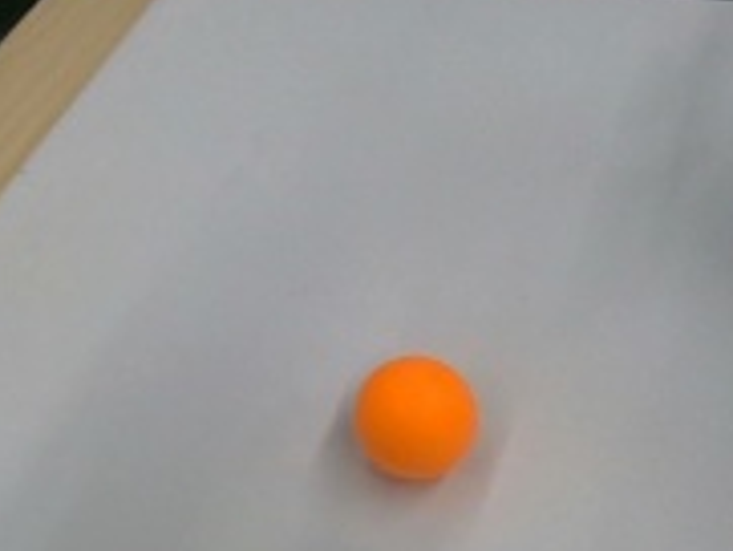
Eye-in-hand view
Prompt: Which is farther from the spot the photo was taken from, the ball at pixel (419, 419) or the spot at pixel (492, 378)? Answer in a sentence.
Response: Of the ball at pixel (419, 419) and the spot at pixel (492, 378), the camera is farther from the spot at pixel (492, 378).

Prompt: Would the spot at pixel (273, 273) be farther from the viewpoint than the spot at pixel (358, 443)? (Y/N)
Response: Y.

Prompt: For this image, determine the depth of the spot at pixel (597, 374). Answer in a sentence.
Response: The spot at pixel (597, 374) has a depth from the camera of 32.7 centimetres.

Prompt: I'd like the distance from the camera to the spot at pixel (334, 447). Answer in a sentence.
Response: The depth of the spot at pixel (334, 447) is 31.2 centimetres.

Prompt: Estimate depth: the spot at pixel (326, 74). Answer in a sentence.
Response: The spot at pixel (326, 74) sits 43.9 centimetres from the camera.

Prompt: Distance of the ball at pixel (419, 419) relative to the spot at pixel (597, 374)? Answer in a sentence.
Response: The actual distance between the spot at pixel (597, 374) and the ball at pixel (419, 419) is close to 8.2 centimetres.

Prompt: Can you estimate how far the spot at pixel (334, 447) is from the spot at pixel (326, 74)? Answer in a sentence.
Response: The Euclidean distance from the spot at pixel (326, 74) to the spot at pixel (334, 447) measures 20.4 centimetres.

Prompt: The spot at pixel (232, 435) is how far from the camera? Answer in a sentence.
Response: The spot at pixel (232, 435) sits 31.7 centimetres from the camera.

